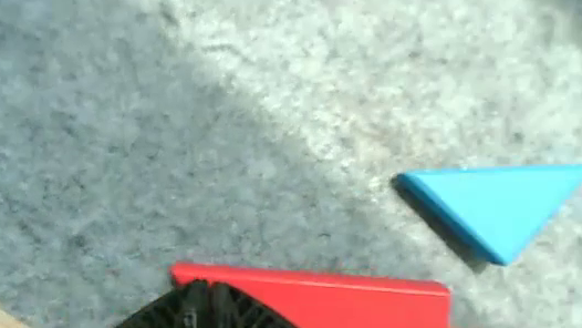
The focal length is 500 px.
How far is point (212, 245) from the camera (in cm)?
13.0
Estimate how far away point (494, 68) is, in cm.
13.1
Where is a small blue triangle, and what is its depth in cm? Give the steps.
Location: (496, 207)
Edges: (489, 169), (493, 262)
Size in the image = sqrt((493 - 489)**2 + (262 - 169)**2) = 93 px
Real size ~ 2.3 cm
Distance = focal length * real size / size in the image = 500 * 2.3 / 93 = 12.4 cm
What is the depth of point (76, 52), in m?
0.13
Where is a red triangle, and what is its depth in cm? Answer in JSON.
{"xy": [382, 327], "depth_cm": 11.7}
